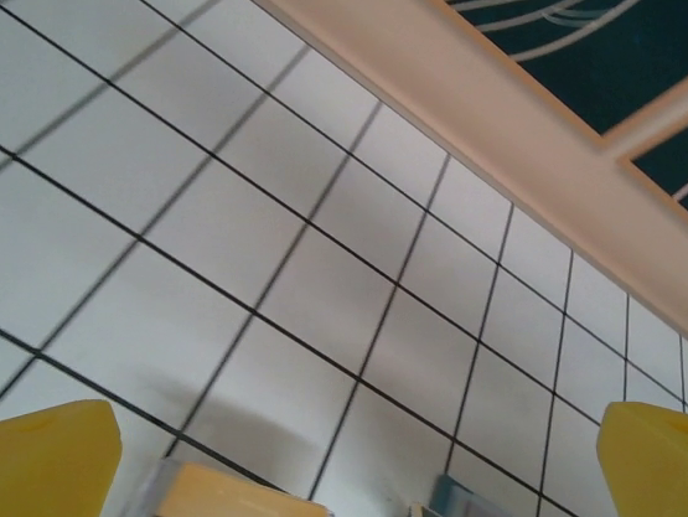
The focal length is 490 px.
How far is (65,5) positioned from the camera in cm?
40.6

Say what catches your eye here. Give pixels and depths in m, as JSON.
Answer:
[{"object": "patterned wall", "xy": [603, 21], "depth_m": 0.439}]

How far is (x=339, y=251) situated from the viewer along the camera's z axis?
1.428 feet

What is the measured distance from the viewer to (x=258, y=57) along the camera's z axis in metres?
0.485

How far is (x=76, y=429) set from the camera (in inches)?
3.27

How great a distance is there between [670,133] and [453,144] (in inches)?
8.75

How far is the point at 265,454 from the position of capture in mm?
338

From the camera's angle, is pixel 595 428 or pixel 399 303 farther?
pixel 595 428

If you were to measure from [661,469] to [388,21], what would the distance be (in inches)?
20.64

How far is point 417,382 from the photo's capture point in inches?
16.45

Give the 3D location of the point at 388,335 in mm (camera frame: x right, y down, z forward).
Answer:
(38, 66, 424)

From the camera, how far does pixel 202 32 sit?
1.523 ft

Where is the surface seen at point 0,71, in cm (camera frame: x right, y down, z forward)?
(-25.3, -13.8, 35.8)

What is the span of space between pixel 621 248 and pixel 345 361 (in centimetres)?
42.5

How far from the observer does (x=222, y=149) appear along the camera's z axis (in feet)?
1.383

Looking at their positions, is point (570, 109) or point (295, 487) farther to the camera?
point (570, 109)

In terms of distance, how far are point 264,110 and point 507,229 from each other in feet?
0.983

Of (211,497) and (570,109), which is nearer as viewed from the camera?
(211,497)
